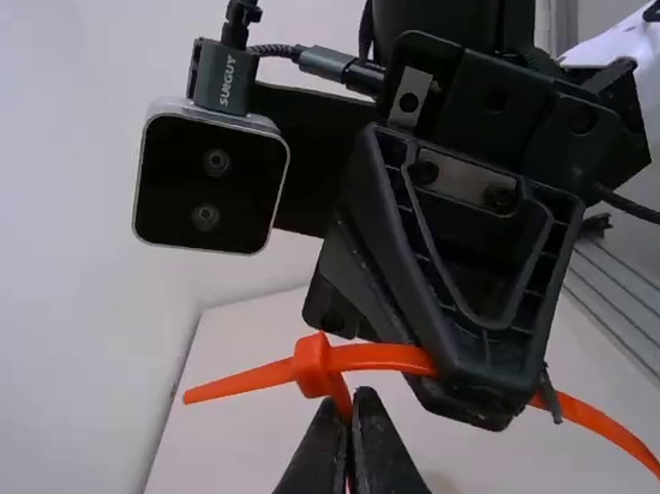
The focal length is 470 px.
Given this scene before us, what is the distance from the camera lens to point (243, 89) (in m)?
0.139

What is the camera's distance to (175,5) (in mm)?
772

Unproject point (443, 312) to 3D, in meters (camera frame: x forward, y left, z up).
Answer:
(0.084, -0.020, -0.012)

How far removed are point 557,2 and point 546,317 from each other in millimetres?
885

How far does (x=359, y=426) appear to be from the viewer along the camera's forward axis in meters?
0.076

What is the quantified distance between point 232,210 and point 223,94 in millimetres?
34

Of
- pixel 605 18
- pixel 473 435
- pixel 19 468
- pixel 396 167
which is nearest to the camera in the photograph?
pixel 396 167

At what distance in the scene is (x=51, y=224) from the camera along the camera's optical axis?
0.603 m

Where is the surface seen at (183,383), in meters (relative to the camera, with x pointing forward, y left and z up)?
(0.806, 0.250, -0.232)

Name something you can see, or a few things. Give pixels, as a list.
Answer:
- cable tie (369, 362)

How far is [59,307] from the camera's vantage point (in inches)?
22.74

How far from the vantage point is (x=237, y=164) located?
0.138 metres

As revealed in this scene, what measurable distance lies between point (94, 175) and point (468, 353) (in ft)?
2.554

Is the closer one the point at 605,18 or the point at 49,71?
the point at 49,71

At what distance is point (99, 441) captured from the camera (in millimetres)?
583

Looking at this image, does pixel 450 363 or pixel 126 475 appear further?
pixel 126 475

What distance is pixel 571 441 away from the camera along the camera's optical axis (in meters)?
0.532

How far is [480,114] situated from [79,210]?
0.675 metres
